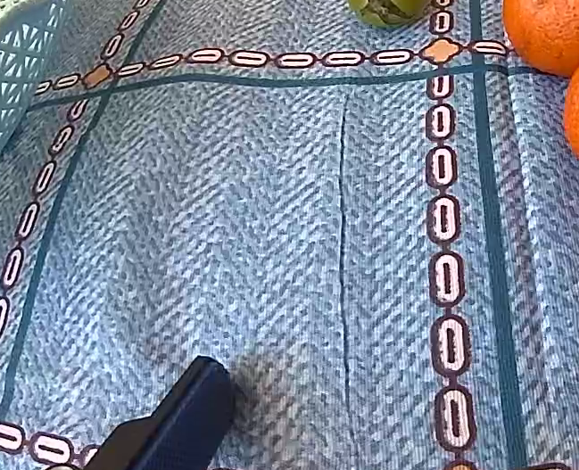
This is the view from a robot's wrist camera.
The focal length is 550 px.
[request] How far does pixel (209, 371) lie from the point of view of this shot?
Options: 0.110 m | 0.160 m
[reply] 0.110 m
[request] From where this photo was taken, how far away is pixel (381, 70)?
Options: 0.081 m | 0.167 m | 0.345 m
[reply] 0.167 m
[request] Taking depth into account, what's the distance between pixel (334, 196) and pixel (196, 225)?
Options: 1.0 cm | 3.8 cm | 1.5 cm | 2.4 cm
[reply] 3.8 cm
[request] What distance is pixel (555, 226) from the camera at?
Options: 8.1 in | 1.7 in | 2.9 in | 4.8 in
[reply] 4.8 in
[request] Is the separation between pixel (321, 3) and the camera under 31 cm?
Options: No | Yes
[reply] Yes
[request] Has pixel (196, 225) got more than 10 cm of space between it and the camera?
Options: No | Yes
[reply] Yes
